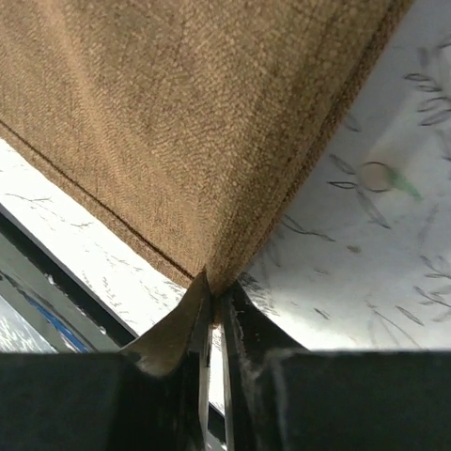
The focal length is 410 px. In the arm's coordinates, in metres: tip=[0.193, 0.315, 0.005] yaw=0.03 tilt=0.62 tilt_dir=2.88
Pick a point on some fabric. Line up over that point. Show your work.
Fabric: at (170, 102)
Where the gripper would land: (222, 275)
Error right in the image ~ -0.014 m
Error up in the image ~ 0.065 m
Image right, in the arm's axes = (cos(yaw), sin(yaw)) = (cos(0.03), sin(0.03)) = (1.000, 0.030)
Image up, in the arm's axes = (-sin(yaw), cos(yaw)) = (-0.030, 1.000)
Move = error right * image right + error up * image up = -0.014 * (1.000, 0.030) + 0.065 * (-0.030, 1.000) = (-0.016, 0.065) m
New position = tip + move = (0.193, 0.315) + (-0.016, 0.065) = (0.177, 0.380) m
Length of the move = sqrt((-0.016)**2 + 0.065**2) = 0.067 m
Lined up before moving (within 0.02 m)? 0.067 >= 0.02, so no
